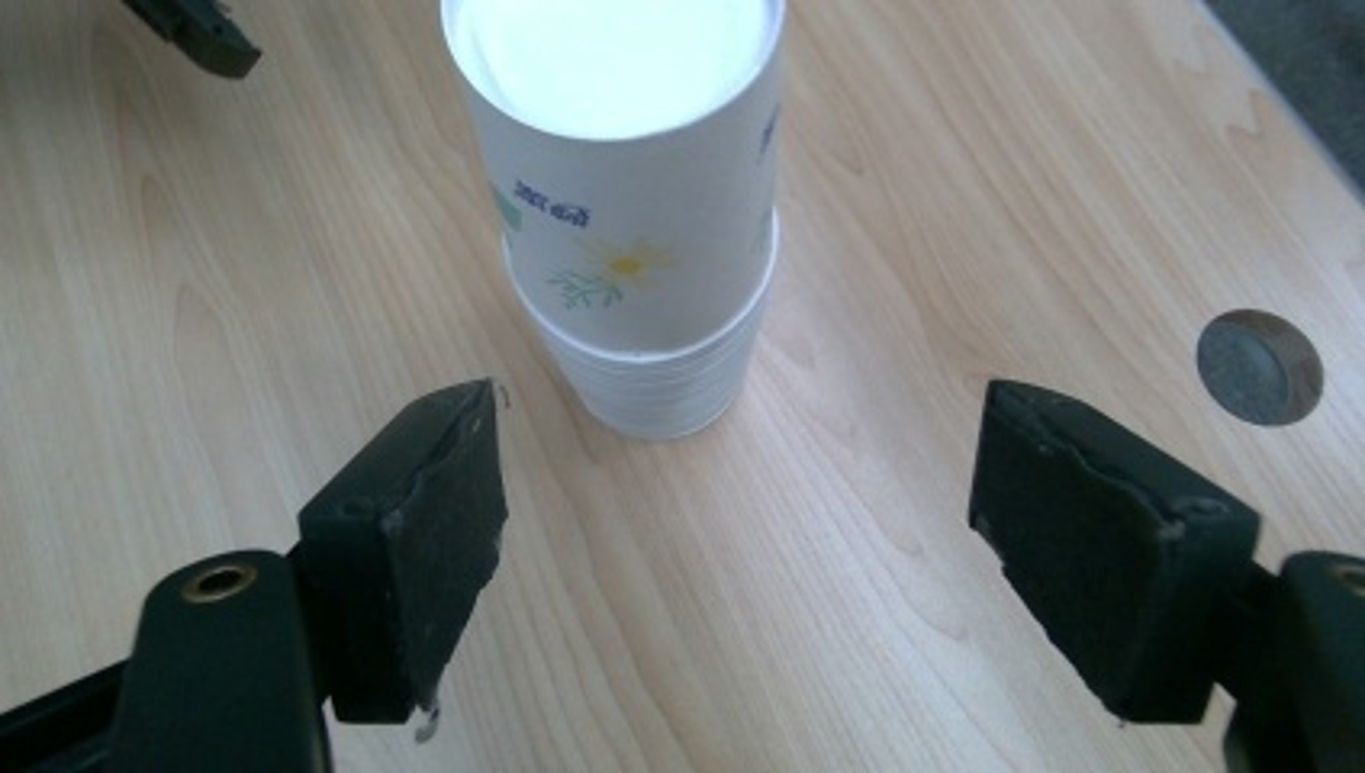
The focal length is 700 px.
Grasp planning: width of the small dark round plug, in inches?
1.9

